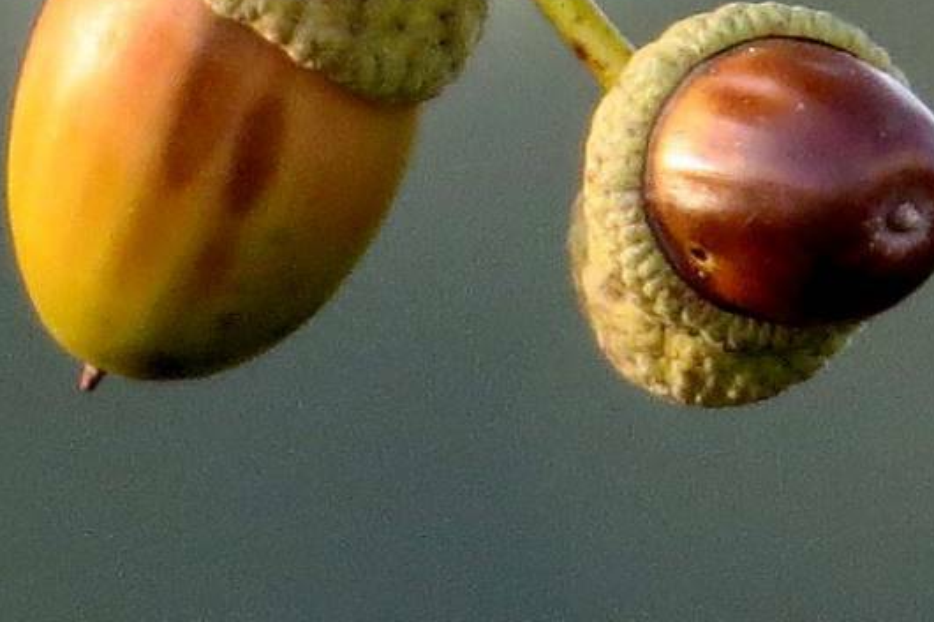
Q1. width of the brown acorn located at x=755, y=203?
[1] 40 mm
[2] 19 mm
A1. 2

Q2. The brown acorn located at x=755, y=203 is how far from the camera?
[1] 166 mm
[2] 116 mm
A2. 1

